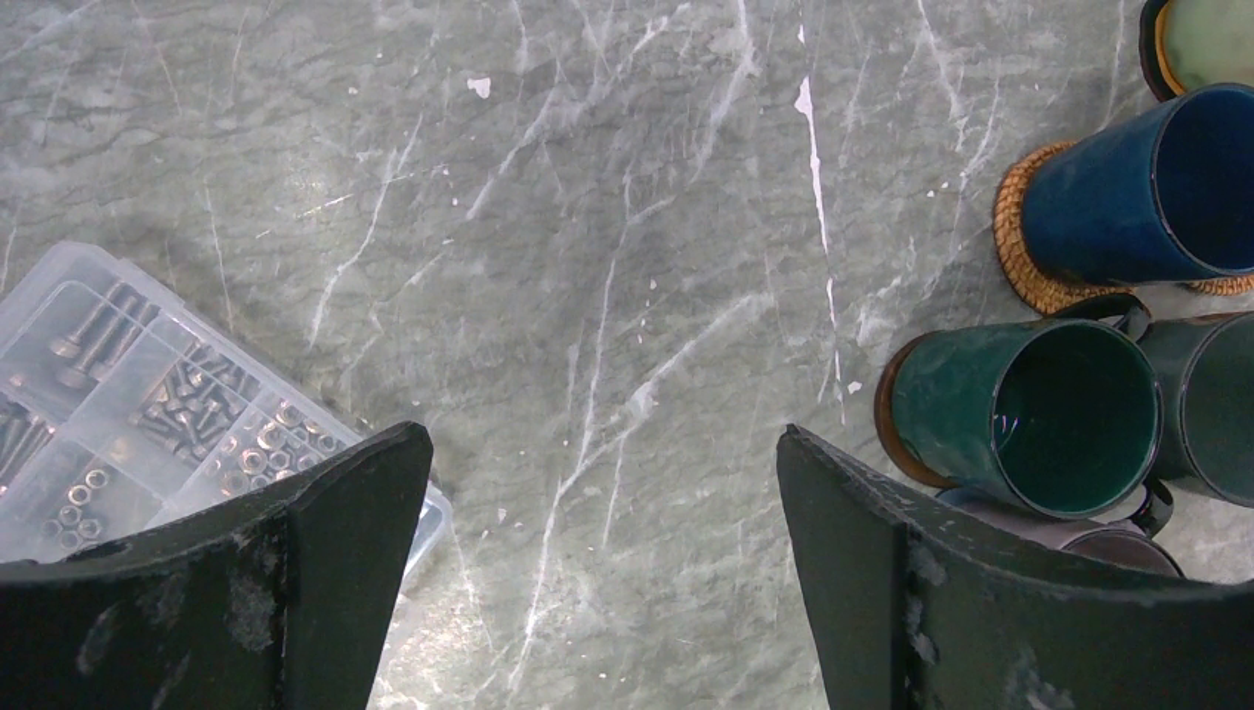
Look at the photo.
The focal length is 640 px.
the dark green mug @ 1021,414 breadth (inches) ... 3.2
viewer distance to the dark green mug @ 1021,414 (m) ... 0.361
